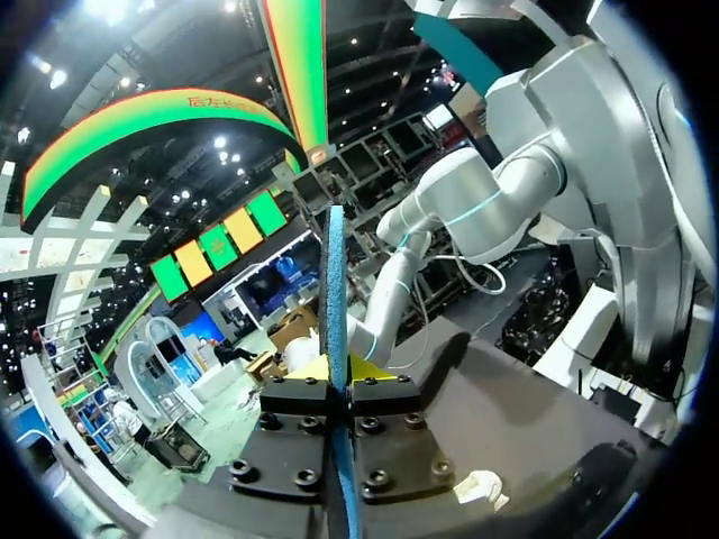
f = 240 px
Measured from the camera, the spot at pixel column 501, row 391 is 0.46 meters away.
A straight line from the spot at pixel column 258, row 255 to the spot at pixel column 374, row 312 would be 6.83 meters long.
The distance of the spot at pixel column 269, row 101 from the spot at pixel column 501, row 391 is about 6.40 meters.
